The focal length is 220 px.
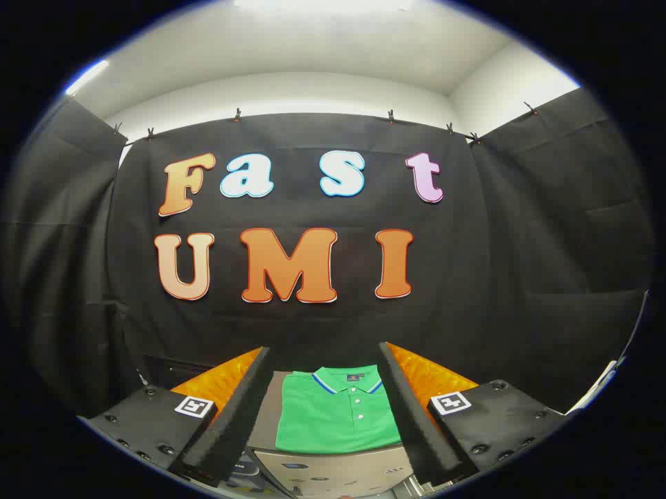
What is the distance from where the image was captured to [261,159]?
0.891 meters

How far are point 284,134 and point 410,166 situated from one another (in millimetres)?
643

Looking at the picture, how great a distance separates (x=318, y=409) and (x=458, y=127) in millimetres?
1924

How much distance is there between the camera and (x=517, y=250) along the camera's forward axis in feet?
2.824

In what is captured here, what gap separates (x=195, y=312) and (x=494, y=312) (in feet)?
4.864

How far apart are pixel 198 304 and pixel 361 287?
0.699m

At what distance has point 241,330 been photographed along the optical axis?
32.06 inches

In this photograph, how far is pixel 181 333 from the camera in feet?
2.521

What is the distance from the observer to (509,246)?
35.55 inches

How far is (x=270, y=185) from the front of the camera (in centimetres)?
88.4

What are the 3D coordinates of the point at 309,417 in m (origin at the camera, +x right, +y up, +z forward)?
(-0.047, -0.407, 0.335)

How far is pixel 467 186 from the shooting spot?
1035 mm

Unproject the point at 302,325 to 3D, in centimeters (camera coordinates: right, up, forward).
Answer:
(-12.2, -35.5, 85.8)

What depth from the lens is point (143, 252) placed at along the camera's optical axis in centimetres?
75.9
